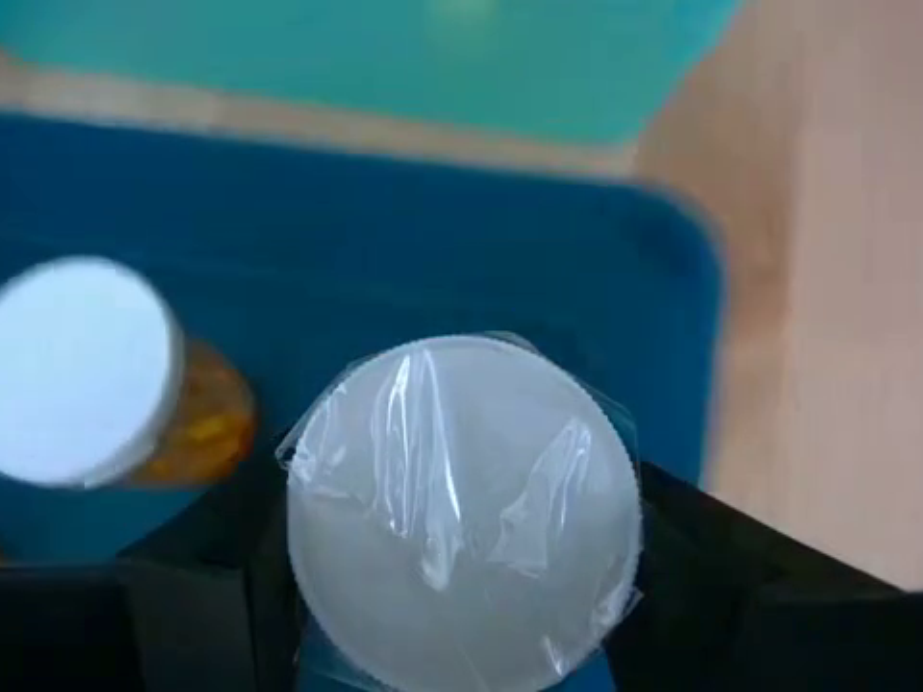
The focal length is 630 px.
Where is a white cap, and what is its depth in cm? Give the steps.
Position in the image: (70, 354)
Opposite edges: (63, 484), (73, 257)
Span in the image = sqrt((73 - 63)**2 + (484 - 257)**2) = 227 px
Physical span ~ 4.7 cm
Depth = focal length * physical span / span in the image = 630 * 4.7 / 227 = 13.0 cm
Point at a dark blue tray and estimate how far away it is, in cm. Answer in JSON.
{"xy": [322, 256], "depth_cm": 18.2}
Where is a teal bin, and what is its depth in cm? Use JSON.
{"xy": [556, 70], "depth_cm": 16.8}
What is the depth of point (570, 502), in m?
0.09
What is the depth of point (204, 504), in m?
0.07
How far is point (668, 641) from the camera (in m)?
0.07
